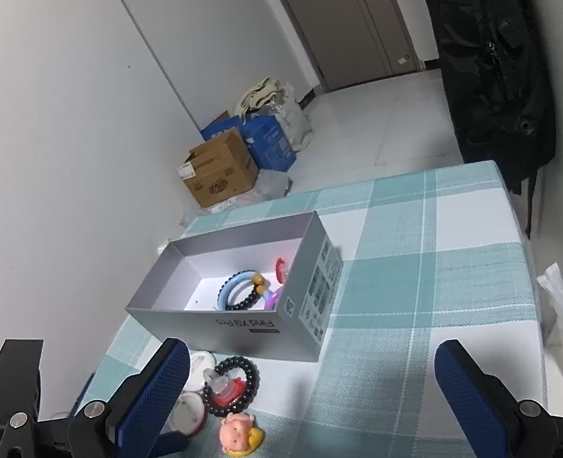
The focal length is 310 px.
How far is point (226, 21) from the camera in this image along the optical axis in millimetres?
1620

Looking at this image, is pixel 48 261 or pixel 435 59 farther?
pixel 435 59

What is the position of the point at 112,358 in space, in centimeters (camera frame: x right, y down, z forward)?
(-21.3, 15.3, 32.0)

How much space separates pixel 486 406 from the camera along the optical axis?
0.193ft

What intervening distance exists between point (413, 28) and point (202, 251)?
92.35 inches

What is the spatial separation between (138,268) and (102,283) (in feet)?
0.56

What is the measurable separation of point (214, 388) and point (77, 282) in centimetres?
96.1

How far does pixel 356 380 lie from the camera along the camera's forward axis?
0.587 feet

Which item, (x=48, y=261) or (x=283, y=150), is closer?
(x=48, y=261)

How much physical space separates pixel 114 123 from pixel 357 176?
990 millimetres

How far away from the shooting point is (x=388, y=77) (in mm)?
2185

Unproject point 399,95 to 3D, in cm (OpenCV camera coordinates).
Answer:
(71.8, -85.6, 174.7)

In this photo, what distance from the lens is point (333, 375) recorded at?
7.49 inches

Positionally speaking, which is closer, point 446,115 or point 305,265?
point 305,265

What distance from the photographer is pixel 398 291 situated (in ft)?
0.71

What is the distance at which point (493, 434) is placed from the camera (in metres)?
0.05

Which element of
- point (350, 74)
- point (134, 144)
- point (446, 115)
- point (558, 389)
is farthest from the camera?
point (350, 74)

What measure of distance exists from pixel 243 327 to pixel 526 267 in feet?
0.67

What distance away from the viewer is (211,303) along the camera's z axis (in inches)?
12.39

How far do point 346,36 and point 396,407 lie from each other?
2540mm

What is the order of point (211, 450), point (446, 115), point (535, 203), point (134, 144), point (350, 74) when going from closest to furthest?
point (211, 450)
point (535, 203)
point (134, 144)
point (446, 115)
point (350, 74)

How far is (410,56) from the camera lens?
77.50 inches

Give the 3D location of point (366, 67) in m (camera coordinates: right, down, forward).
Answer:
(0.639, -1.299, 2.193)
